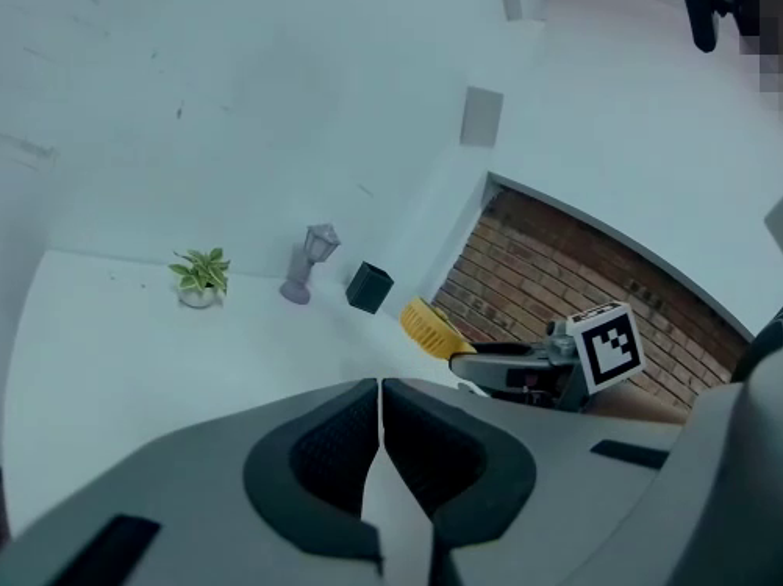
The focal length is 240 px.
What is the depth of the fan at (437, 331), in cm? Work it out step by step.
Physical size ≈ 4.3 cm
Opposite edges: (421, 348), (448, 321)
Size in the image = sqrt((448 - 421)^2 + (348 - 321)^2) = 38 px
Distance from the camera = focal length * physical size / size in the image = 240 * 4.3 / 38 = 27.2 cm
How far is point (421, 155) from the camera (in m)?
0.75
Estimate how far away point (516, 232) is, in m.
0.92
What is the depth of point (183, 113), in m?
0.26
